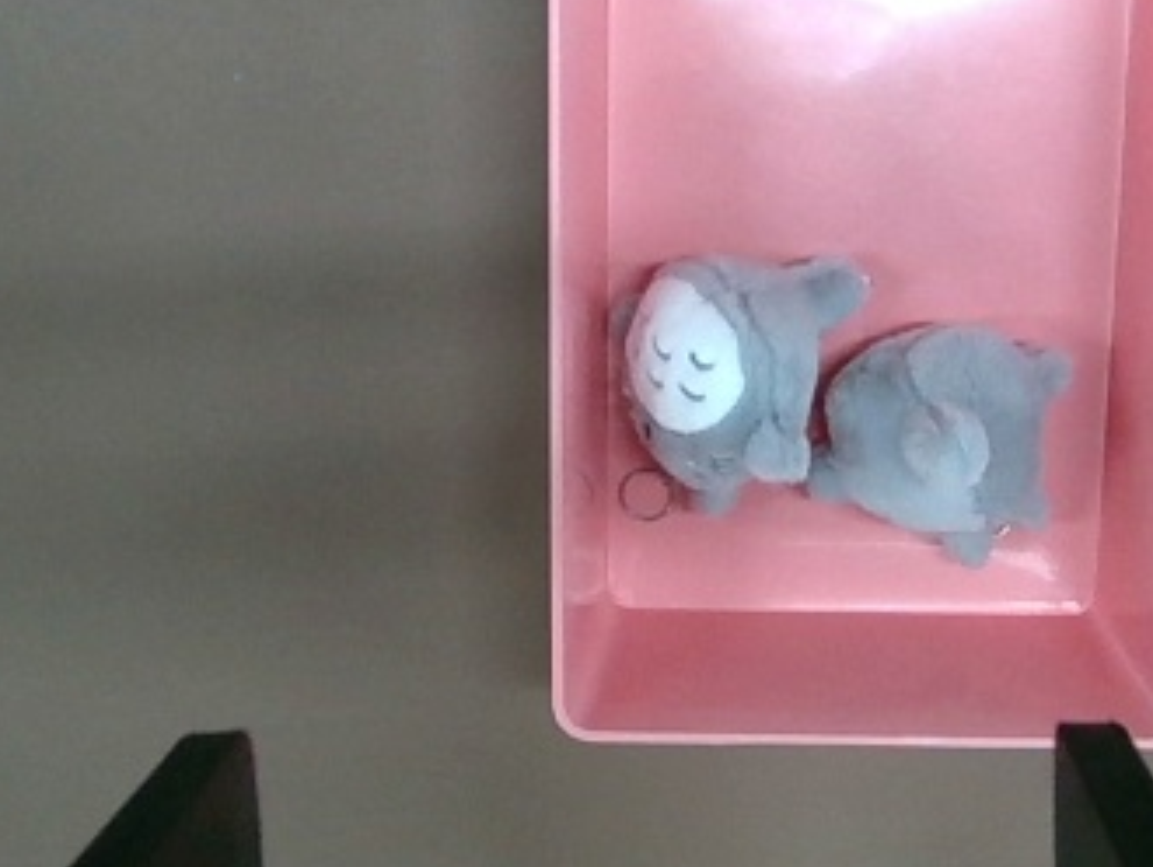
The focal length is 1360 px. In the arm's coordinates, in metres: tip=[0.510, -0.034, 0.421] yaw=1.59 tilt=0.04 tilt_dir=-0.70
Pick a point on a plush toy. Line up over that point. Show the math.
Plush toy: pixel (934, 417)
Spot straight below the gripper: (732, 270)
Offset right in the image ≈ 0.076 m
Offset up in the image ≈ -0.051 m
Image right, in the arm's axes = (cos(yaw), sin(yaw)) = (cos(1.59), sin(1.59)) = (-0.019, 1.000)
Image up, in the arm's axes = (-sin(yaw), cos(yaw)) = (-1.000, -0.019)
Move = offset right · image right + offset up · image up = 0.076 · (-0.019, 1.000) + (-0.051) · (-1.000, -0.019) = (0.050, 0.077) m
Target = tip + move = (0.510, -0.034) + (0.050, 0.077) = (0.560, 0.043) m
Distance to move = √(0.050² + 0.077²) = 0.092 m
Already lined up (within 0.02 m)? 0.092 ≥ 0.02, so no
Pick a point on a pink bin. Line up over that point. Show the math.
Pink bin: pixel (959, 85)
Spot straight below the gripper: (732, 270)
Offset right in the image ≈ 0.095 m
Offset up in the image ≈ 0.071 m
Image right, in the arm's axes = (cos(yaw), sin(yaw)) = (cos(1.59), sin(1.59)) = (-0.019, 1.000)
Image up, in the arm's axes = (-sin(yaw), cos(yaw)) = (-1.000, -0.019)
Move = offset right · image right + offset up · image up = 0.095 · (-0.019, 1.000) + 0.071 · (-1.000, -0.019) = (-0.073, 0.094) m
Target = tip + move = (0.510, -0.034) + (-0.073, 0.094) = (0.437, 0.060) m
Distance to move = √((-0.073)² + 0.094²) = 0.119 m
Already lined up (within 0.02 m)? 0.119 ≥ 0.02, so no
